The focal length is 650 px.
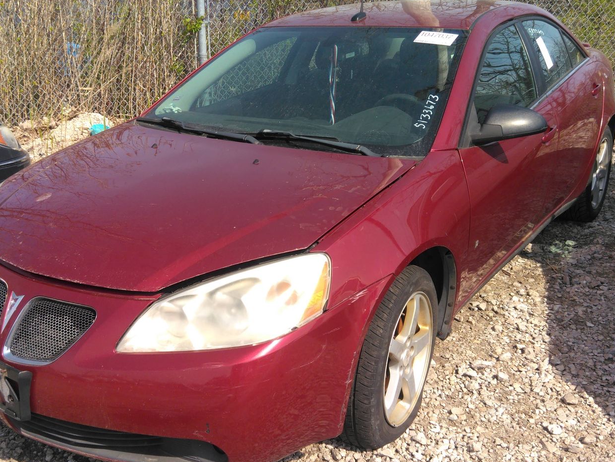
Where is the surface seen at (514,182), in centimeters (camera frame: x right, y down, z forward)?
(103, -24, 329)

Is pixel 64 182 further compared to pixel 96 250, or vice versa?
pixel 64 182

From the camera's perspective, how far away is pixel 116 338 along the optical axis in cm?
200

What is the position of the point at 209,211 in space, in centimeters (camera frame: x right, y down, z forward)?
(-36, -7, 237)

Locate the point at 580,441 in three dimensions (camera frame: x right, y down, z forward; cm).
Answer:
(113, 87, 276)

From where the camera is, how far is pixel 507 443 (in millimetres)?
2731

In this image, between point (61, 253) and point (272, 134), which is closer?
point (61, 253)

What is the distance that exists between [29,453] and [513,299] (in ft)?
9.06

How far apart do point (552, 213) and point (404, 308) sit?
6.44ft

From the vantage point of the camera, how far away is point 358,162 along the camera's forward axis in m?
2.69

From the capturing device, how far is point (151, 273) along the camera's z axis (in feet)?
6.83

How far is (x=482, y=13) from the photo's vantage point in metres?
3.51

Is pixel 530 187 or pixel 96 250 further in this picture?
pixel 530 187

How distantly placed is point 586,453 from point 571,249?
225cm

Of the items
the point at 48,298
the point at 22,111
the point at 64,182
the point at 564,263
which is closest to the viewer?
the point at 48,298

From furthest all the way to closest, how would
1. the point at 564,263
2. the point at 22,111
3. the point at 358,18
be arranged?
the point at 22,111 > the point at 564,263 > the point at 358,18

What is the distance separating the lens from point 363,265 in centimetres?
224

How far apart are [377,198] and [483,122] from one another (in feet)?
2.93

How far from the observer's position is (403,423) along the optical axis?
8.86ft

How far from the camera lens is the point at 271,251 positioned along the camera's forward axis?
2.14 metres

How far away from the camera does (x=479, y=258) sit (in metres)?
3.13

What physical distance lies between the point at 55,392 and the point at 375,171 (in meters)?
1.42

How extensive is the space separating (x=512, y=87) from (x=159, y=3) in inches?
189
